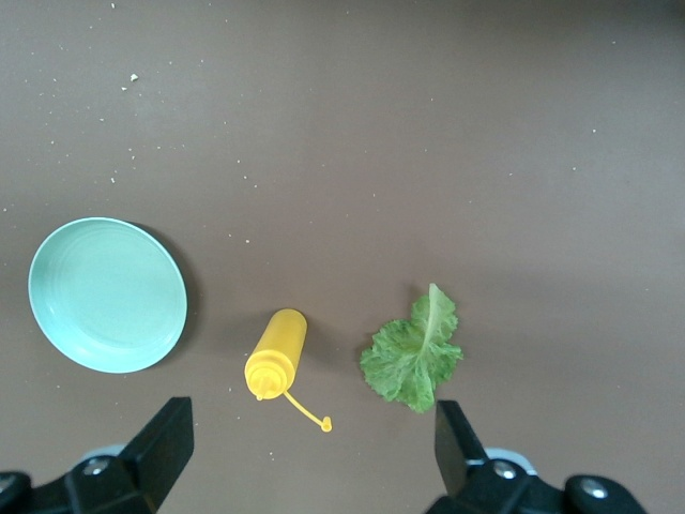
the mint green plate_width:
19.7 cm
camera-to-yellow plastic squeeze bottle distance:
38.4 cm
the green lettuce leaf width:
13.9 cm
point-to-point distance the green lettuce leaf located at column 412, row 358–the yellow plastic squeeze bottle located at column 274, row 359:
19.3 cm
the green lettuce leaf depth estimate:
50.5 cm
